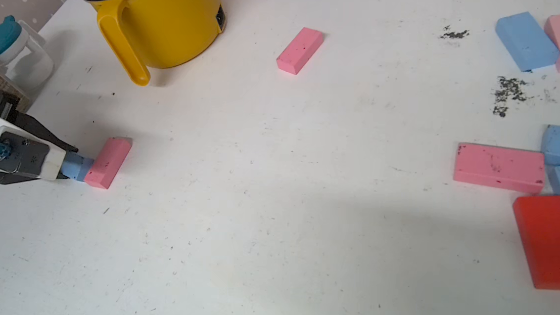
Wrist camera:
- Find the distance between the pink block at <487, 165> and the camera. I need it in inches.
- From where the picture was taken, the pink block at <487, 165> is about 10.7 inches away.
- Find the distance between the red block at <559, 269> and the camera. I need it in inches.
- From where the picture was taken, the red block at <559, 269> is about 8.8 inches away.
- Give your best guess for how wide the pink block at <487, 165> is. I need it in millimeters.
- The pink block at <487, 165> is approximately 32 millimeters in width.
